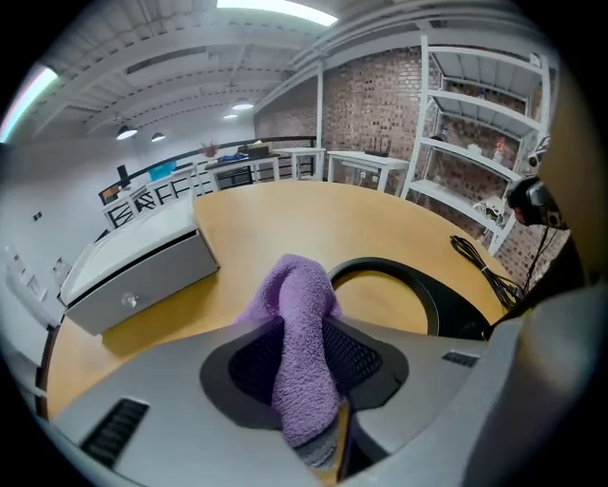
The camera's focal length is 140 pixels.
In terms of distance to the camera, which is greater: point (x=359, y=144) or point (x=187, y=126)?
point (x=187, y=126)
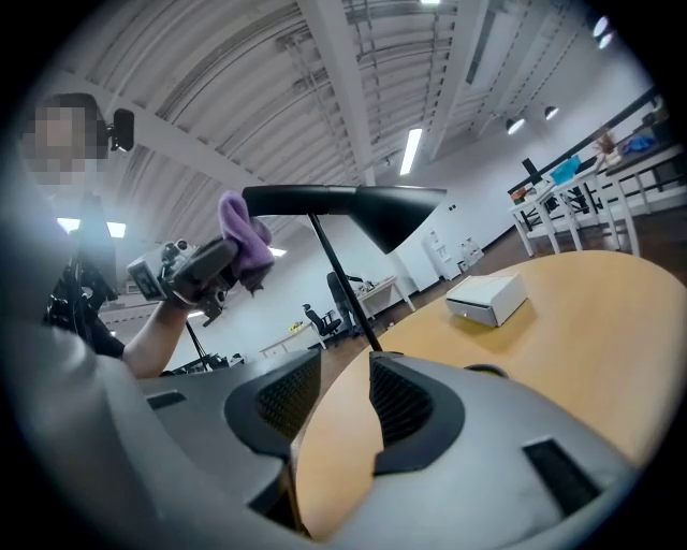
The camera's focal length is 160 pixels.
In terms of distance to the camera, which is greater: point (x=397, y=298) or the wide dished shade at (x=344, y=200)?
point (x=397, y=298)
